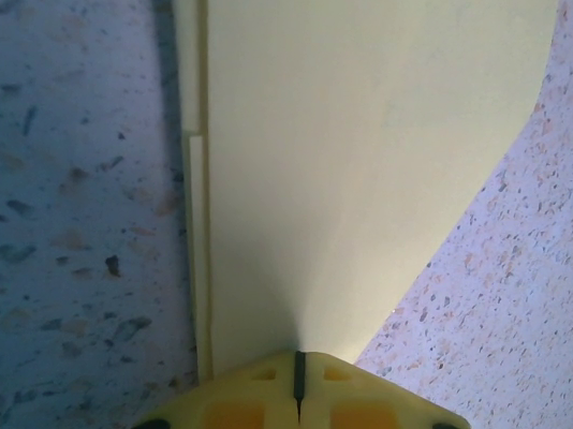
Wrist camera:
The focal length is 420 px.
the spot at pixel (496,126) vs the paper near (358,159) farther - the spot at pixel (496,126)
the spot at pixel (302,304) depth (from camera) - 8.7 centimetres
distance from the spot at pixel (244,408) to the paper near (358,159) - 5.0 centimetres
estimated depth of the spot at pixel (436,357) - 12.8 centimetres
the spot at pixel (244,408) distance from viewpoint - 6.9 centimetres
the spot at pixel (382,19) camera range - 7.5 centimetres
depth to the spot at pixel (298,71) - 7.0 centimetres
